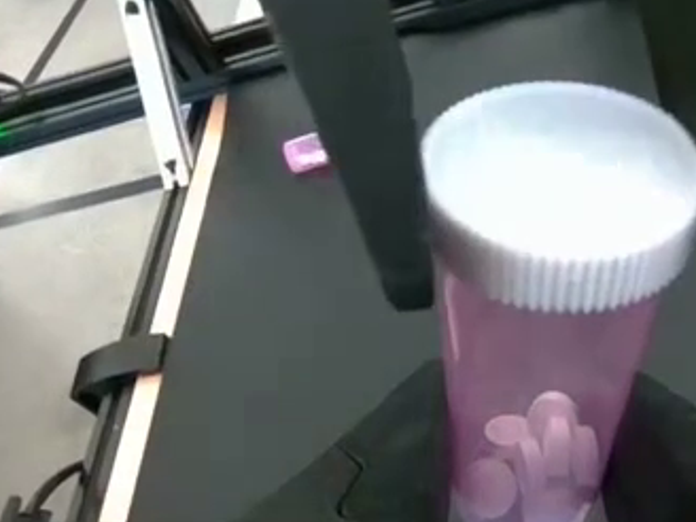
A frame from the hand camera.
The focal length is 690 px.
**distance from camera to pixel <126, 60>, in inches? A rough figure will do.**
25 in.

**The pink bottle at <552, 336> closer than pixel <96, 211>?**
Yes.

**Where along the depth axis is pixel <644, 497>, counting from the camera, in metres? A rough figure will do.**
0.08 m.

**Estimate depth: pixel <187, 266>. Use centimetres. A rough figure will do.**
46 cm.

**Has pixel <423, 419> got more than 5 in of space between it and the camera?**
No.

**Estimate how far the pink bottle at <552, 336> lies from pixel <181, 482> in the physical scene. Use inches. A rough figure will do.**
13 in.

